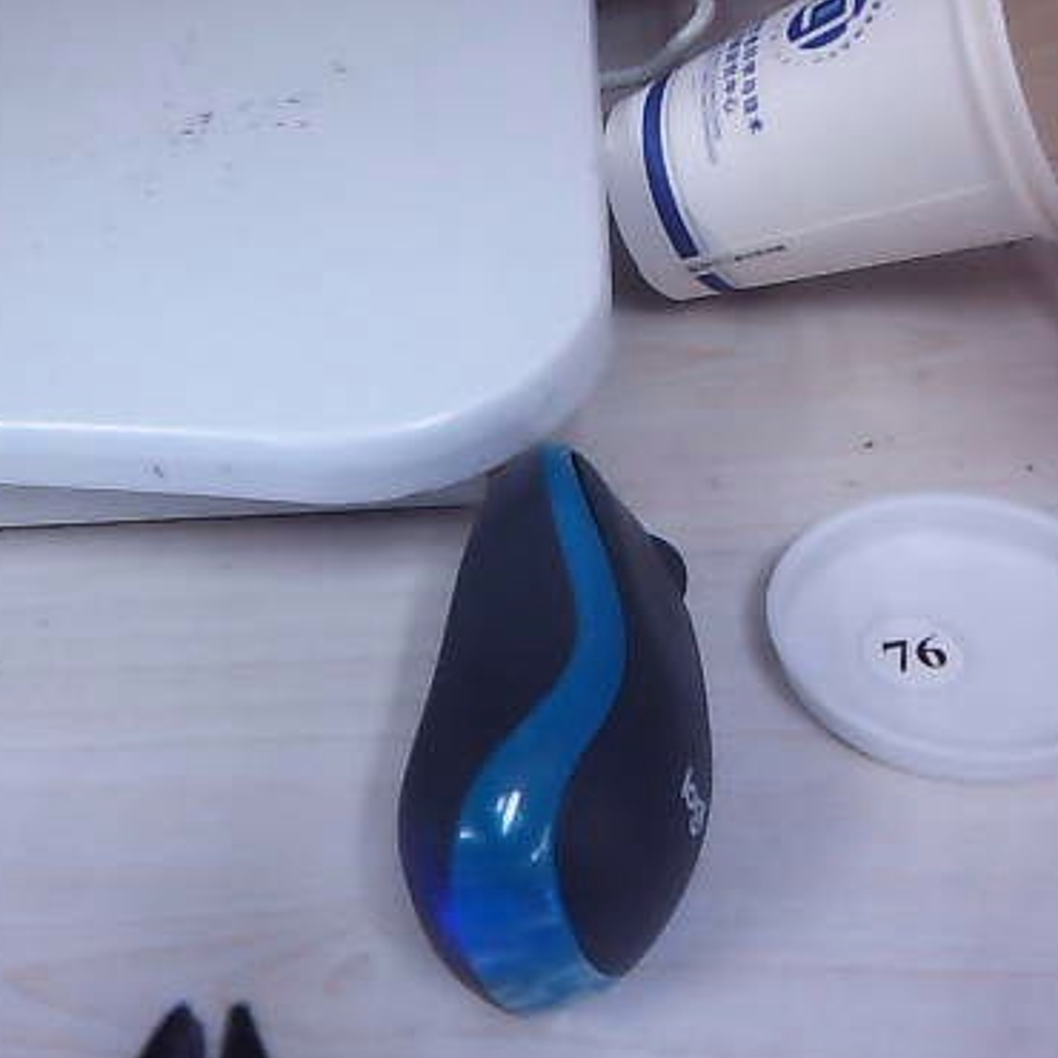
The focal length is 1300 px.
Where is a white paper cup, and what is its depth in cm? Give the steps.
Pixel: (853, 130)
Opposite edges: (607, 180), (1014, 65)
Span in pixels = sqrt((1014 - 607)^2 + (180 - 65)^2) = 423 px
Physical span ≈ 8.6 cm
Depth = focal length * physical span / span in pixels = 1300 * 8.6 / 423 = 26.4 cm
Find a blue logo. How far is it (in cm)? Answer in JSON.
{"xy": [822, 21], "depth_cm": 27.7}
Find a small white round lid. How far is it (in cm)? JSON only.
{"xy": [962, 636], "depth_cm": 24.6}
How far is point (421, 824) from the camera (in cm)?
19.1
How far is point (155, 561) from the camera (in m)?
0.301
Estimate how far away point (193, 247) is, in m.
0.294
